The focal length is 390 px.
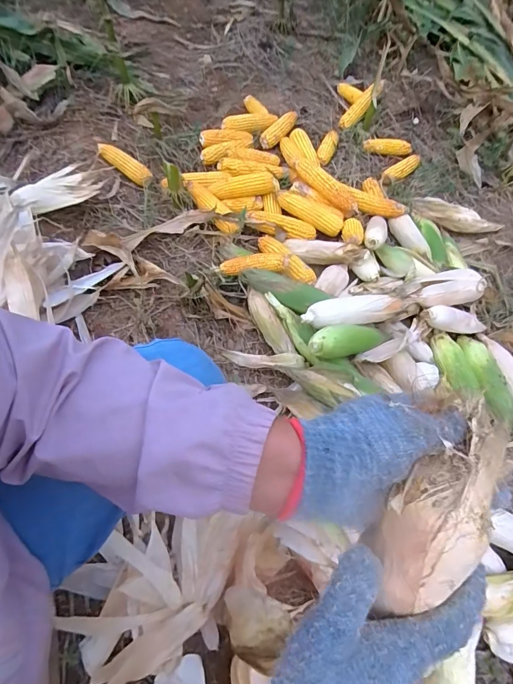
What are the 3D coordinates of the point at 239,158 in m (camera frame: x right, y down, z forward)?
(-0.052, -0.573, 1.203)

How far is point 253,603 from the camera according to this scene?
56.8cm

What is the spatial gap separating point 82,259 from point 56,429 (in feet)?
2.393

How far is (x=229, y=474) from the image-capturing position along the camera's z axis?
0.248m

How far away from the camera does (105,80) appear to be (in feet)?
4.599

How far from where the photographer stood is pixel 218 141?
1.263 meters

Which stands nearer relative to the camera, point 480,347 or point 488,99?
point 480,347

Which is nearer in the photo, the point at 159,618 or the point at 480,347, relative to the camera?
the point at 159,618

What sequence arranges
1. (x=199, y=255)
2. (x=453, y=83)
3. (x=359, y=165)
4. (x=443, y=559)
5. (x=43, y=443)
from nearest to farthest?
(x=443, y=559) < (x=43, y=443) < (x=199, y=255) < (x=359, y=165) < (x=453, y=83)

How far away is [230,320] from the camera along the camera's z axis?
0.947m

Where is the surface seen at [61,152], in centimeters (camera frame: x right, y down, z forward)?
(-61.5, -60.0, 121.9)

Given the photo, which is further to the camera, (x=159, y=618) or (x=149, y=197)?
(x=149, y=197)

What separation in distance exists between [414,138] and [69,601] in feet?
5.948

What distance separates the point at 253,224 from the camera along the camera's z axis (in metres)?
1.067

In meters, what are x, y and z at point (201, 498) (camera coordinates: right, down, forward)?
(-0.036, 0.103, 0.254)

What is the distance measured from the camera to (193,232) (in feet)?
3.427

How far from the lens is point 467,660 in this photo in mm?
645

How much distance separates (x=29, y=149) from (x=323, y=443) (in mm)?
1379

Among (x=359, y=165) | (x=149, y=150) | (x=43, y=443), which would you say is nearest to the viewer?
(x=43, y=443)

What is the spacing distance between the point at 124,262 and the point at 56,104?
0.905 metres

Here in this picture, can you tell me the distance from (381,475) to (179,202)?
980 mm

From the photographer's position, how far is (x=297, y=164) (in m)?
1.228

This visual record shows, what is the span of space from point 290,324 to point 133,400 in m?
0.665
